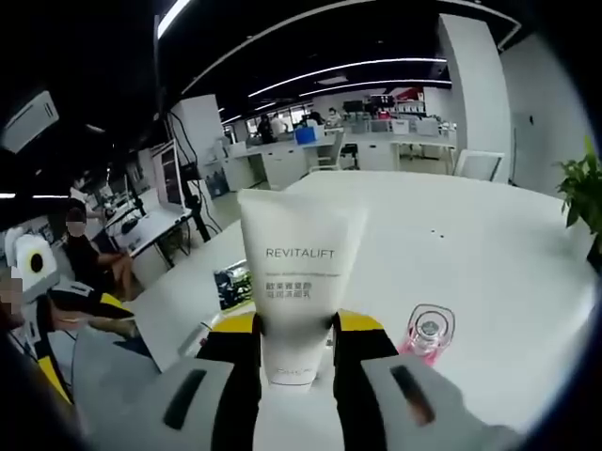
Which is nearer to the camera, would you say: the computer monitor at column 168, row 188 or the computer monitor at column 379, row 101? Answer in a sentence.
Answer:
In this photo, of the computer monitor at column 168, row 188 and the computer monitor at column 379, row 101, the one closer to the camera is the computer monitor at column 168, row 188.
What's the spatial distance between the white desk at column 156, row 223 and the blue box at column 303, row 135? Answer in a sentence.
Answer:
Measured in 3D, the distance from the white desk at column 156, row 223 to the blue box at column 303, row 135 is 269 cm.
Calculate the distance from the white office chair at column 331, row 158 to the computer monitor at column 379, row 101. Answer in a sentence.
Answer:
The distance from the white office chair at column 331, row 158 to the computer monitor at column 379, row 101 is 328 cm.
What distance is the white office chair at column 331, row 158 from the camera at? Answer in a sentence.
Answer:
In camera coordinates, the white office chair at column 331, row 158 has a depth of 226 cm.
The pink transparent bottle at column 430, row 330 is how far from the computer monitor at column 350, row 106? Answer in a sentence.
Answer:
The straight-line distance between the computer monitor at column 350, row 106 and the pink transparent bottle at column 430, row 330 is 575 cm.
